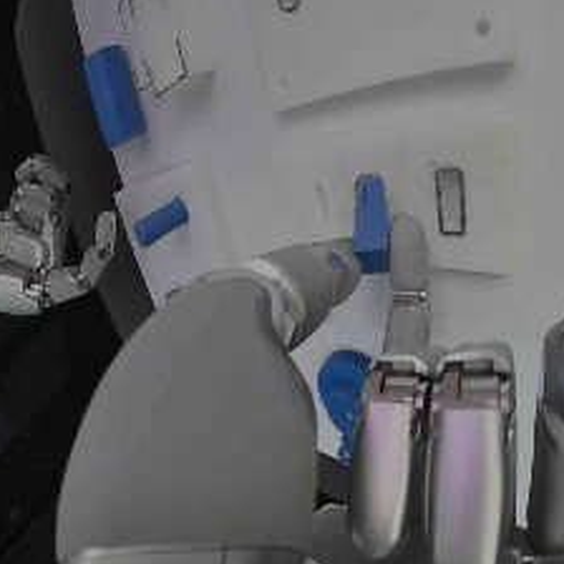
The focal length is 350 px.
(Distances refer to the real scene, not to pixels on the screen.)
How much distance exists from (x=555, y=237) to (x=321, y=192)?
0.361 ft

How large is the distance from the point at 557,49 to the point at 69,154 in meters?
0.543

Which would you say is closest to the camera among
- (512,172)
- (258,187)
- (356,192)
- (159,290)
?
(512,172)

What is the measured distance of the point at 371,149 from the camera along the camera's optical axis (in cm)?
14.2

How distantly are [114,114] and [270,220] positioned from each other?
0.474 feet

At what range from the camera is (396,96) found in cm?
13.2

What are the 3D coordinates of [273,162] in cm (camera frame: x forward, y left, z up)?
(18.4, 0.6, 5.2)

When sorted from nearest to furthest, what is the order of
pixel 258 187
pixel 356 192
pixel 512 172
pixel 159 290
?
pixel 512 172 → pixel 356 192 → pixel 258 187 → pixel 159 290

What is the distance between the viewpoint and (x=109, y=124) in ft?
0.798

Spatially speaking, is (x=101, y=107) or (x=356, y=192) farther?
(x=101, y=107)

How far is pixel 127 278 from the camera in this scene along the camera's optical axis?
18.30 inches

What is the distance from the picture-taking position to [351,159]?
15.1cm

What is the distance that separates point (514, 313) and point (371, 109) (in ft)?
0.327

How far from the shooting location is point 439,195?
129 millimetres

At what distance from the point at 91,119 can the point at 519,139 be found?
40.6cm

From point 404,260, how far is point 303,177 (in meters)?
0.065

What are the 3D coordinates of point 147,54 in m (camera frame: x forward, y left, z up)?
(0.206, 0.092, 0.121)

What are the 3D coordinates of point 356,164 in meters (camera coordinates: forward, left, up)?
(0.150, -0.033, 0.043)

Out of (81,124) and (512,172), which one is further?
(81,124)

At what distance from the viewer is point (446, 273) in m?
0.148

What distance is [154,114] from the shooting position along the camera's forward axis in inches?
9.91

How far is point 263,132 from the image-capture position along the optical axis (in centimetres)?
18.9

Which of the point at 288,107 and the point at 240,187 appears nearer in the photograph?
the point at 288,107
